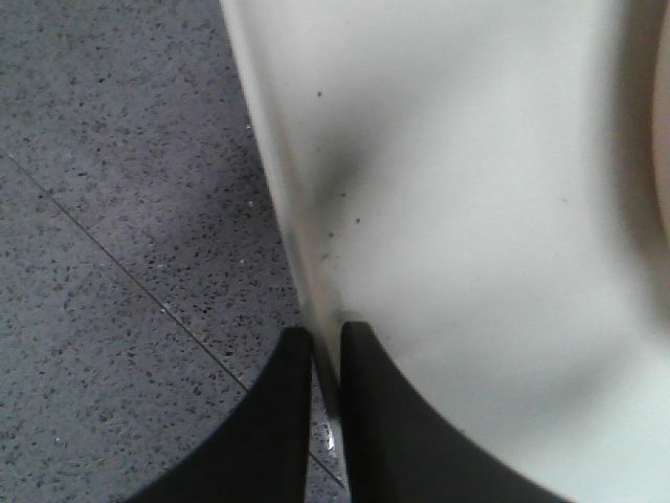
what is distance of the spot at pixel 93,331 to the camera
25.7 centimetres
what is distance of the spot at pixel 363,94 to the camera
12.1 centimetres
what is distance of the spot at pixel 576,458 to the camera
13.9 centimetres
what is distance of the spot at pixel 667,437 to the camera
14.0 centimetres
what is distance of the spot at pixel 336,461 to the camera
25.8 centimetres
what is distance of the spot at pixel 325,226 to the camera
12.7 centimetres
